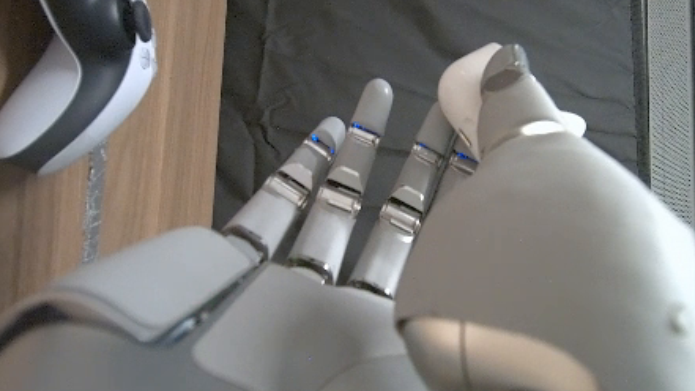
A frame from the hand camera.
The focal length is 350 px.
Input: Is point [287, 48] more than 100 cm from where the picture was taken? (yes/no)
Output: No.
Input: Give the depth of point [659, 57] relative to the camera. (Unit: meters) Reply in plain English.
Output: The camera sees point [659, 57] at a depth of 1.271 m.
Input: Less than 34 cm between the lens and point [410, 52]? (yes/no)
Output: No.
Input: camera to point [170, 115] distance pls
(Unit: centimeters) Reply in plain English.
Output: Point [170, 115] has a depth from the camera of 36.8 cm.
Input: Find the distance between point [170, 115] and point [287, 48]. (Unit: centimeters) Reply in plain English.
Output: Point [170, 115] and point [287, 48] are 25.3 cm apart.
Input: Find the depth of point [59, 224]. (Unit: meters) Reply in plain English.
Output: Looking through the camera, point [59, 224] is about 0.223 m away.
